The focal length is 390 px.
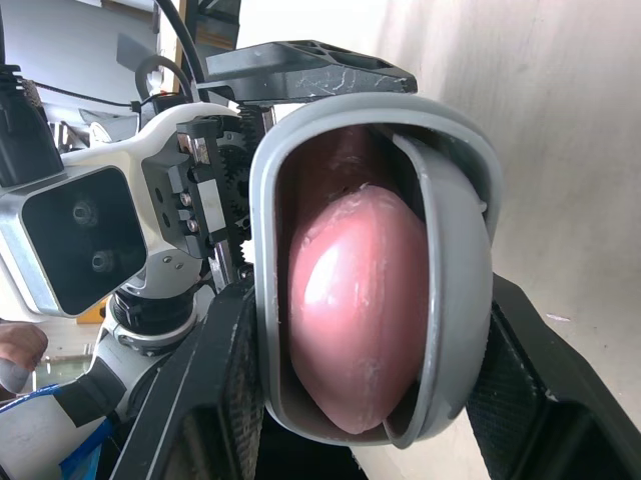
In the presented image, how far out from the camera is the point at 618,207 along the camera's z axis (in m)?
0.117

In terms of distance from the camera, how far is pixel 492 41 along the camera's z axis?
16.5 centimetres

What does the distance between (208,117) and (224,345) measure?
10.1 cm

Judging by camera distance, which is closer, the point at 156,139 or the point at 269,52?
the point at 269,52

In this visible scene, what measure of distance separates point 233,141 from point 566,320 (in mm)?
129

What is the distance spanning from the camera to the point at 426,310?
0.204 ft

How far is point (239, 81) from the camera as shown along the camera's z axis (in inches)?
4.67

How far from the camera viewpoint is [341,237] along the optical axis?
6.1 cm

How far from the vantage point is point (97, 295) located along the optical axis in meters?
0.128

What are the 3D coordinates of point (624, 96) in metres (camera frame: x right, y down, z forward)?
(0.091, -0.043, 0.118)

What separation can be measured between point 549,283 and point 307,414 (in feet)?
0.339

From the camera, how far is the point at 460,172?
2.55 inches

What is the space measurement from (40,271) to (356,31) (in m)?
0.252

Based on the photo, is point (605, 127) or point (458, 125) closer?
point (458, 125)

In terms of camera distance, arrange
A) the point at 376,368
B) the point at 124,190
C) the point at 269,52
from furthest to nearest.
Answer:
the point at 124,190 → the point at 269,52 → the point at 376,368

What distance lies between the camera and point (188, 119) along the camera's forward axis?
0.474ft

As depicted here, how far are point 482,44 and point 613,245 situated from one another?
10.3 cm

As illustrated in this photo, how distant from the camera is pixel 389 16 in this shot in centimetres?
24.1

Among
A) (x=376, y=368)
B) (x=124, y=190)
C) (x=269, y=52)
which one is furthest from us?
(x=124, y=190)

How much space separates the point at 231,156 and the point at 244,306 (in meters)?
0.084

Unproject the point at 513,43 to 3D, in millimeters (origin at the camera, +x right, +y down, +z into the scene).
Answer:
(76, -78, 155)

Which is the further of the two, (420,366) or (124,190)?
(124,190)

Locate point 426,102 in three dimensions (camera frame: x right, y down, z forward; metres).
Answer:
(0.017, -0.022, 0.064)
